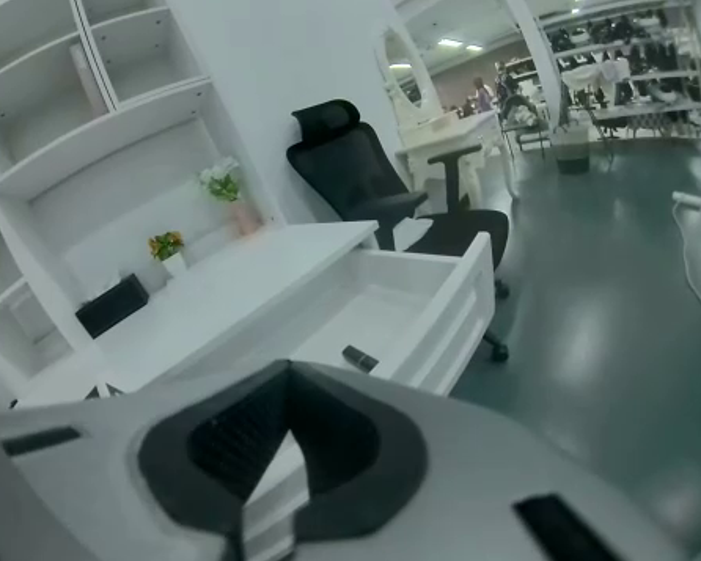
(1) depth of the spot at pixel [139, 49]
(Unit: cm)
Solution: 36.1
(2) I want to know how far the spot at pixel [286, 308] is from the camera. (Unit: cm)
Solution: 45.9
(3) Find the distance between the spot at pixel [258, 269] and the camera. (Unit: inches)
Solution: 18.1
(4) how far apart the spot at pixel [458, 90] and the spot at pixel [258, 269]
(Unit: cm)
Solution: 481.1
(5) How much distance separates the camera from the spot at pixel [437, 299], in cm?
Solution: 25.2
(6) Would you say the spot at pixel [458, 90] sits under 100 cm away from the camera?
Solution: no
